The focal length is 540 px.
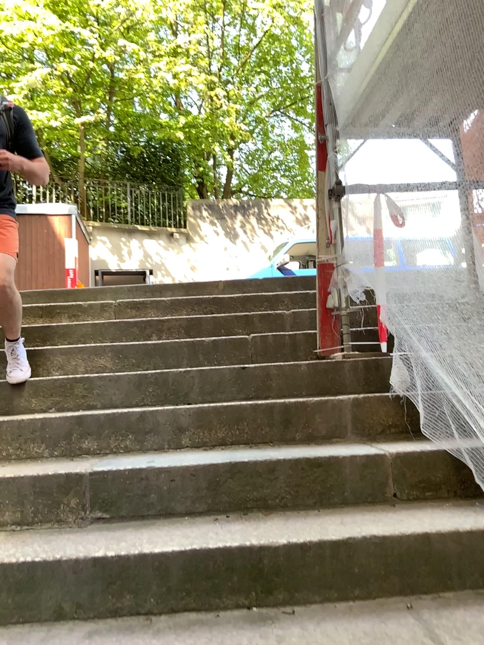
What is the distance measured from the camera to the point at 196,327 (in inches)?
126

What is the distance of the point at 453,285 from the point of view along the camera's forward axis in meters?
1.69

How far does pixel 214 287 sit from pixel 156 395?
62.3 inches

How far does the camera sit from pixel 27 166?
2580 mm

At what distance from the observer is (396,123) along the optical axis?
6.78 feet

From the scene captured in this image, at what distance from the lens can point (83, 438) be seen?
84.4 inches

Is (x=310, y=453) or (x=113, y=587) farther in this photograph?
(x=310, y=453)

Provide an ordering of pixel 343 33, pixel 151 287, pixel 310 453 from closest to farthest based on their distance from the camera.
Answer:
pixel 310 453
pixel 343 33
pixel 151 287

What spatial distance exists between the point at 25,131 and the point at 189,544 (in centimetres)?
210

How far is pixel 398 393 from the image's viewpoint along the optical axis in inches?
85.7

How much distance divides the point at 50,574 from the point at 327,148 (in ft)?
7.85

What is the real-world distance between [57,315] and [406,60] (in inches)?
93.7

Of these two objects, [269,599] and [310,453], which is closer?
[269,599]

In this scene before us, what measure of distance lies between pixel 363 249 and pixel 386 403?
0.72 m

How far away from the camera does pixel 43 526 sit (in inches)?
67.4

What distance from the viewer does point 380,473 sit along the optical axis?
1.82m

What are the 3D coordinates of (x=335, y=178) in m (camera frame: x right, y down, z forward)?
(0.48, -0.74, 2.83)

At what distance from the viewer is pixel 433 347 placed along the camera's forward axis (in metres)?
1.84

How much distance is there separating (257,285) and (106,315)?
3.63 feet

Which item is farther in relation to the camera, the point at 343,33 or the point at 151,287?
the point at 151,287

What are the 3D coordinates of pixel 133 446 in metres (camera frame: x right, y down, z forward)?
(-0.43, 0.49, 2.11)

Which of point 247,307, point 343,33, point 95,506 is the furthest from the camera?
point 247,307

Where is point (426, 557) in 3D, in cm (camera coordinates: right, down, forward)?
(50, 65, 147)
